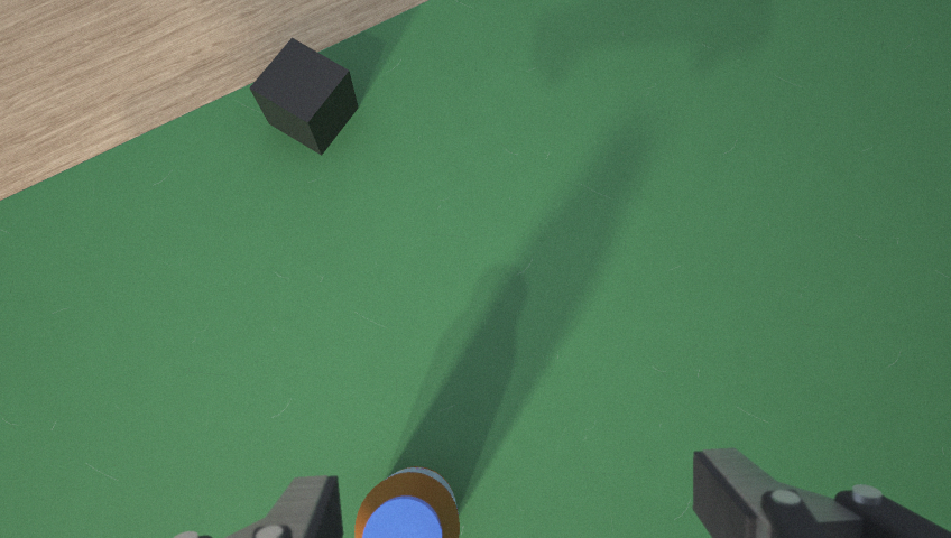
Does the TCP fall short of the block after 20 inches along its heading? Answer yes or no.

No

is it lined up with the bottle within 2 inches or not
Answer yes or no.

No

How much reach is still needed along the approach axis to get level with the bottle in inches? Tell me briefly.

3.4 inches.

